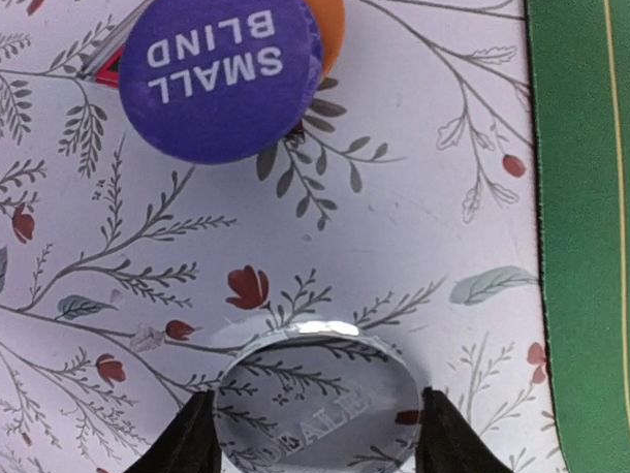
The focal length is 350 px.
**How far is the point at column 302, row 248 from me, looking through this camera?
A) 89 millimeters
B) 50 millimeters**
A

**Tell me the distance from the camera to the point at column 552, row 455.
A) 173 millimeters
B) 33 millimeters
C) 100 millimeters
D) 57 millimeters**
C

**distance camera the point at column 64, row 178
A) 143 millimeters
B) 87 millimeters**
B

